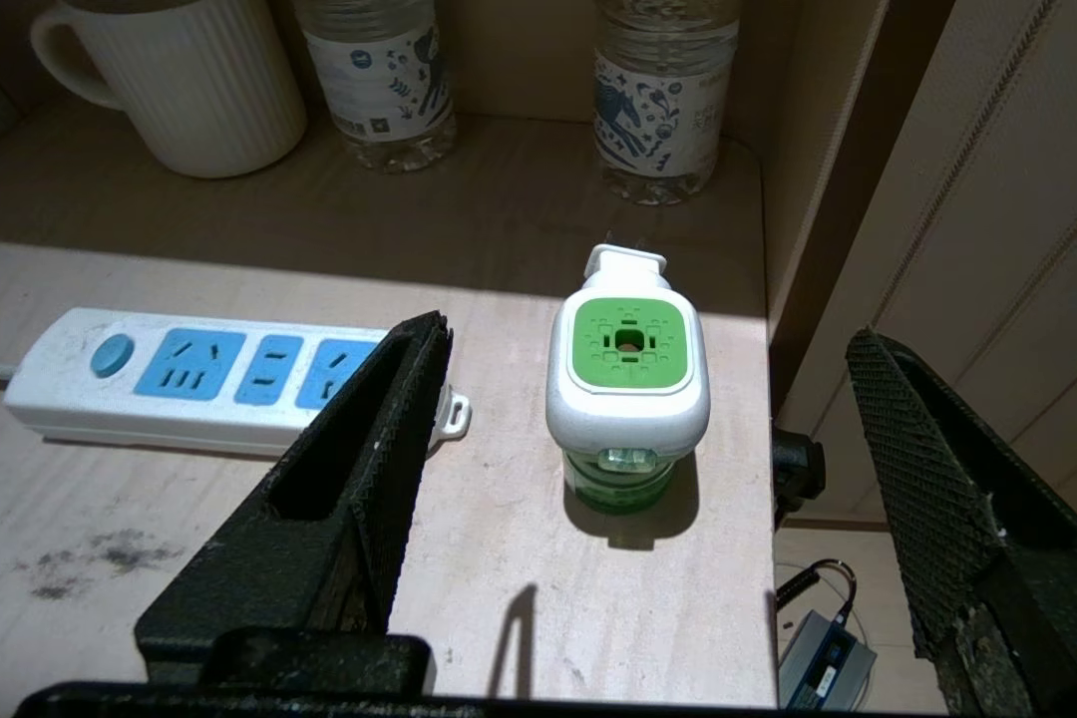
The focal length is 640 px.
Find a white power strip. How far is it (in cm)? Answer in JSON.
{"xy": [150, 380], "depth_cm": 26.9}
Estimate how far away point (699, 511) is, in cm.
26.0
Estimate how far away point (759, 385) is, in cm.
30.0
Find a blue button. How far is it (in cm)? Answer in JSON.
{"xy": [110, 357], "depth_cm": 27.2}
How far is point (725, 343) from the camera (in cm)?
31.8
